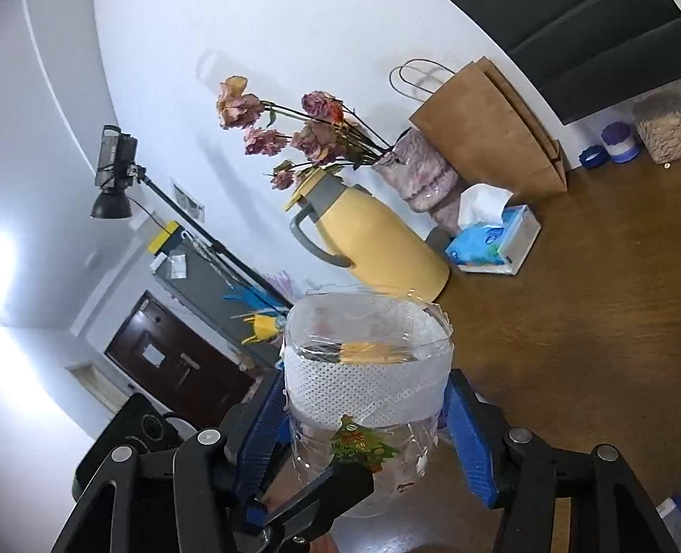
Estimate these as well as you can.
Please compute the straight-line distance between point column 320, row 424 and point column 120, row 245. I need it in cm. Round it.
Approx. 441 cm.
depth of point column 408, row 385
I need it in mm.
Approx. 91 mm.
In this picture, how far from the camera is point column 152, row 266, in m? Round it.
Approx. 2.50 m.
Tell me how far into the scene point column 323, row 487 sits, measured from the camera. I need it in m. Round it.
Approx. 0.09 m.
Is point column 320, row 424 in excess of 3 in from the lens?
Yep.
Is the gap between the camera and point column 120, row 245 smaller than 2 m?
Nope.
